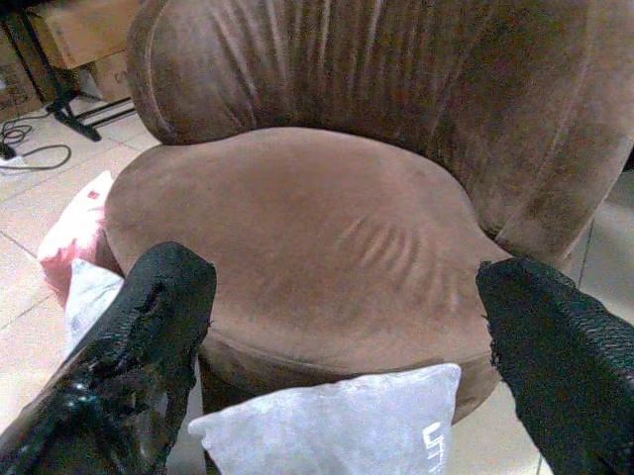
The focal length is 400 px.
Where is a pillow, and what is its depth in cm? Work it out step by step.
Position in the image: (377, 423)
Opposite edges: (189, 431), (451, 418)
Size in the image = √((451 - 189)² + (431 - 418)²) = 262 px
Actual size ≈ 27.1 cm
Depth = focal length · actual size / size in the image = 400 · 27.1 / 262 = 41.4 cm
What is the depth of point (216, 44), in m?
0.779
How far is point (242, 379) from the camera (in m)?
0.543
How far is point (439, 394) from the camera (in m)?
0.413
